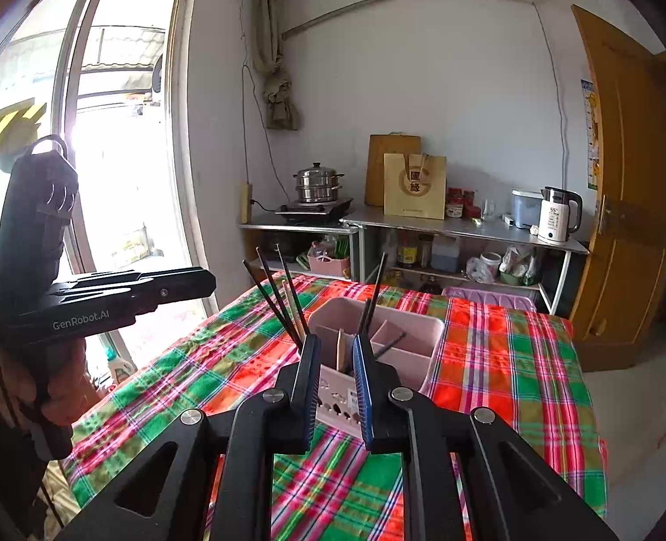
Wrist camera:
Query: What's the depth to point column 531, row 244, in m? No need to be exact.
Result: About 0.90m.
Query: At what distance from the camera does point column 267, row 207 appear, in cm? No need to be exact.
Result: About 170cm.
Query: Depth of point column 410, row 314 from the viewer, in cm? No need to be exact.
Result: About 30cm.
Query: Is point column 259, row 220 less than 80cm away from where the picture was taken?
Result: No.
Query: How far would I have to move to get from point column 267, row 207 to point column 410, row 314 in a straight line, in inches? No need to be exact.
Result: About 61in.
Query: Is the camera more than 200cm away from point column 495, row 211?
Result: No.
